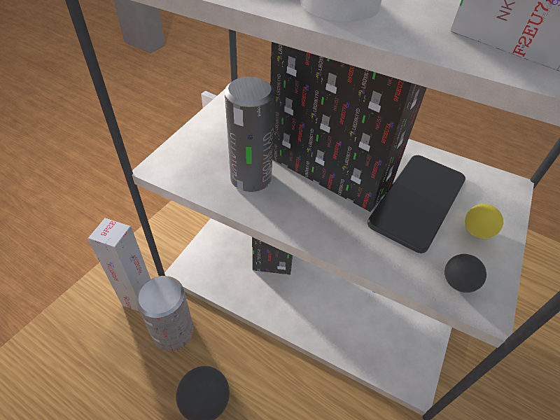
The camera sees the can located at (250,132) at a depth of 437 millimetres.
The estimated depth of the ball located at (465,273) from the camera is 404 millimetres.
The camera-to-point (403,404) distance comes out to 599 millimetres.
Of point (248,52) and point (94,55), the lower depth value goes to point (94,55).
